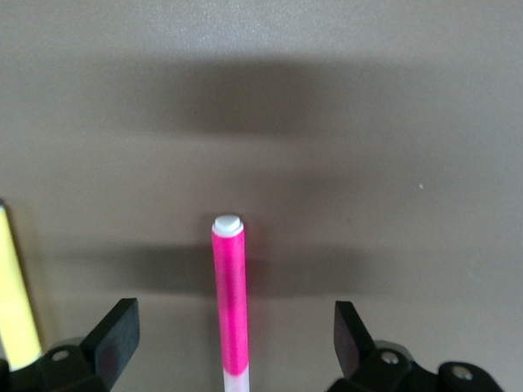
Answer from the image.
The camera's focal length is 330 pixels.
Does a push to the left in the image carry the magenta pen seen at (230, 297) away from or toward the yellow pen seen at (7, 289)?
toward
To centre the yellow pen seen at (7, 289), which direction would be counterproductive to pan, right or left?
right
